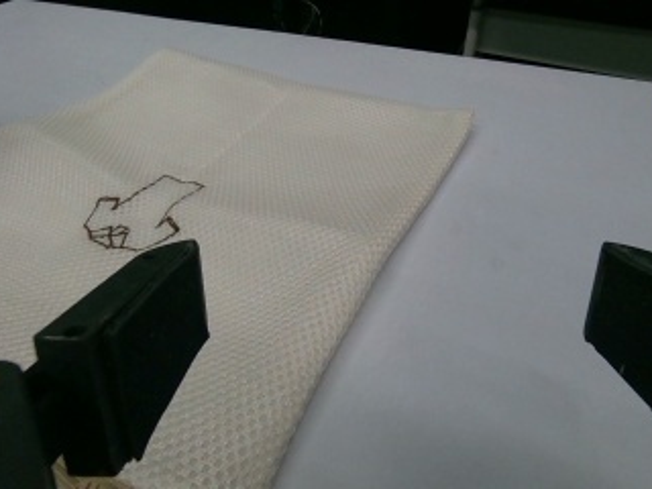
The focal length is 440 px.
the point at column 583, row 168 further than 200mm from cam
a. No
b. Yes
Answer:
b.
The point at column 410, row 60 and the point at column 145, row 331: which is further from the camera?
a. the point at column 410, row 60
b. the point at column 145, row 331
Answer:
a.
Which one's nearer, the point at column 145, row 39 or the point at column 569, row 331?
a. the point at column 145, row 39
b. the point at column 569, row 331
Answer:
b.
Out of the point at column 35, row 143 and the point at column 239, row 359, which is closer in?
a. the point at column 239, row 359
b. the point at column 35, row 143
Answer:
a.
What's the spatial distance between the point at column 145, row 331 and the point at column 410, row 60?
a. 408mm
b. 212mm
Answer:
a.
